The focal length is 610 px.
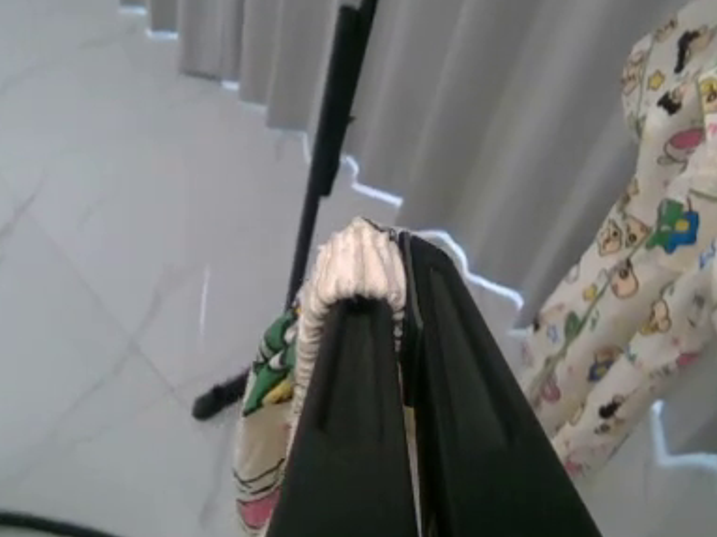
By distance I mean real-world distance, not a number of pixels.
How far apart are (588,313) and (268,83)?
55.35 inches

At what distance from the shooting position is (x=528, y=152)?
1.364 m

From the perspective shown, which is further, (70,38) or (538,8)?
(70,38)

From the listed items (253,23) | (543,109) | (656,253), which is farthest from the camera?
(253,23)

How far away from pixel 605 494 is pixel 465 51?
0.980 metres

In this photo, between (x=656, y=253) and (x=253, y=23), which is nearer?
(x=656, y=253)

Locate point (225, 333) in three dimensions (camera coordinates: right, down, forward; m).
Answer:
(-0.285, 0.140, 1.288)

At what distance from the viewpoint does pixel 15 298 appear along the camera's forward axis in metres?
1.238

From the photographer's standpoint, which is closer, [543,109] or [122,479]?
[122,479]

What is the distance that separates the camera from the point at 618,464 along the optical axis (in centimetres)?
128.2

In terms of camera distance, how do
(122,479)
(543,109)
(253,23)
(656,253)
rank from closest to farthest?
(656,253)
(122,479)
(543,109)
(253,23)

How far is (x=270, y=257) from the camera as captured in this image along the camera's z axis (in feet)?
4.844

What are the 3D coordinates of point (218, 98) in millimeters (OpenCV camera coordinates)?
(-446, -538, 1907)

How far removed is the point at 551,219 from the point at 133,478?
1020mm

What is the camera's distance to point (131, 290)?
1.318 m

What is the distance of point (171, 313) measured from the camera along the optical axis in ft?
4.263

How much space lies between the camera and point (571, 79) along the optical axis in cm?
122.9

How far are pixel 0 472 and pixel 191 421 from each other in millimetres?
322

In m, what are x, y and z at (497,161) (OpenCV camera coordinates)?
(0.322, -0.250, 1.435)

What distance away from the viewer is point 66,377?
1.139 metres

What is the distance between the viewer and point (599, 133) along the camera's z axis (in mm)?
1236

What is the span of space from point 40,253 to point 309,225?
0.730 meters

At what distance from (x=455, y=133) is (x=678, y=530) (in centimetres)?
97.0
